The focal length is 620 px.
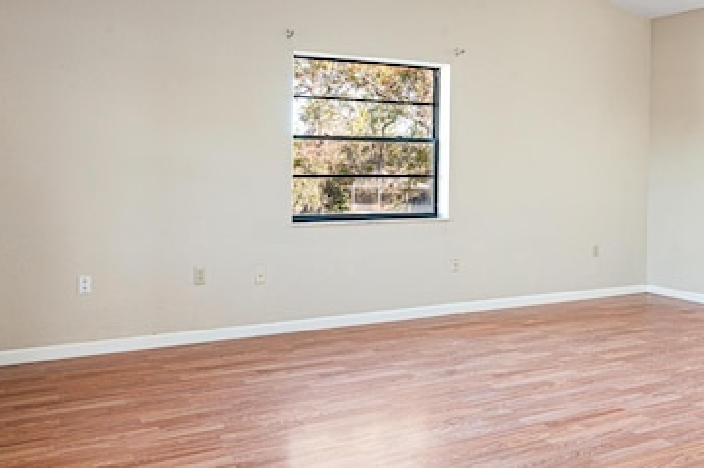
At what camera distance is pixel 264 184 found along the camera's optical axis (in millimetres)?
4264

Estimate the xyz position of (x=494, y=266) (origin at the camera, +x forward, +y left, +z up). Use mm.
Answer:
(5385, -1179, -252)

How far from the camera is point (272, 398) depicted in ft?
10.7

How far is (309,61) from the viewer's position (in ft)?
14.7

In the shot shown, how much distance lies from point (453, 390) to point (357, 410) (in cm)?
60

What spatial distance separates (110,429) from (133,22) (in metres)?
2.40

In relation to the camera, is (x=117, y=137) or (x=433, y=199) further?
(x=433, y=199)

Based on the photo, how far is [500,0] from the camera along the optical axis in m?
5.14

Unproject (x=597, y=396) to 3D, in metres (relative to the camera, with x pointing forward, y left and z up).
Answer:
(3.46, -1.27, -0.83)

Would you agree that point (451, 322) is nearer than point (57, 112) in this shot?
No

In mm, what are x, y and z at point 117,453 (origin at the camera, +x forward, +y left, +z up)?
(2595, 978, -905)

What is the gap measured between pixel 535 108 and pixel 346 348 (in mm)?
2769

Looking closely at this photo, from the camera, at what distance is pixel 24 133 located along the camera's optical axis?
11.4 ft

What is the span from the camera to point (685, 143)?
5.92 metres

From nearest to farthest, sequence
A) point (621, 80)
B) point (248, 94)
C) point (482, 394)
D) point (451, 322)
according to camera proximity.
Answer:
point (482, 394) < point (248, 94) < point (451, 322) < point (621, 80)

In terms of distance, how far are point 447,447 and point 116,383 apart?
1.78m

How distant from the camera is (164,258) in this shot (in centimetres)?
397

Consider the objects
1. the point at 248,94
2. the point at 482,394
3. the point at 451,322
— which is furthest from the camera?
the point at 451,322

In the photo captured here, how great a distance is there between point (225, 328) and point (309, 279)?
0.70 m

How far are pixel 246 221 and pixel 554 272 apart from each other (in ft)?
9.65

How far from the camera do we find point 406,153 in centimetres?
500

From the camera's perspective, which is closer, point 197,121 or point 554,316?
point 197,121

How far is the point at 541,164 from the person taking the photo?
5534mm
